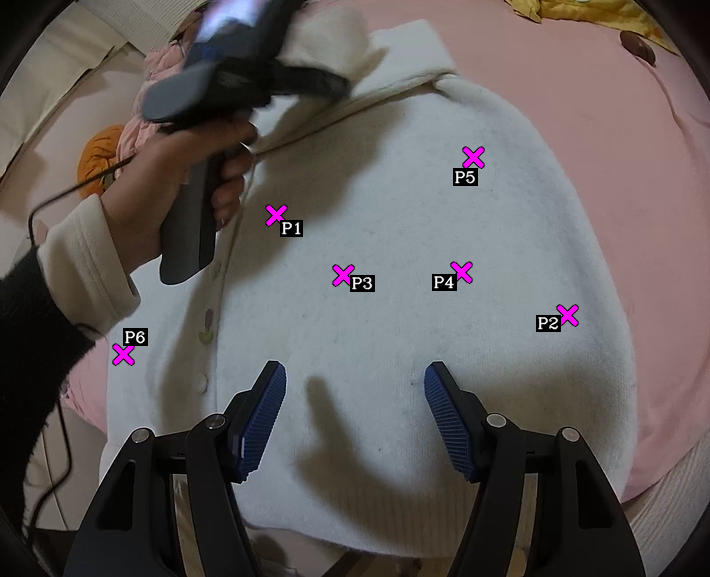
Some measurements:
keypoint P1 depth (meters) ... 0.192
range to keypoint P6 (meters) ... 0.250
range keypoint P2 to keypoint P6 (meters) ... 0.422
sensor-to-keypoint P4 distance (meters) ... 0.125
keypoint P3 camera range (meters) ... 0.152
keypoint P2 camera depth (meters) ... 0.093
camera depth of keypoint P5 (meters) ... 0.138
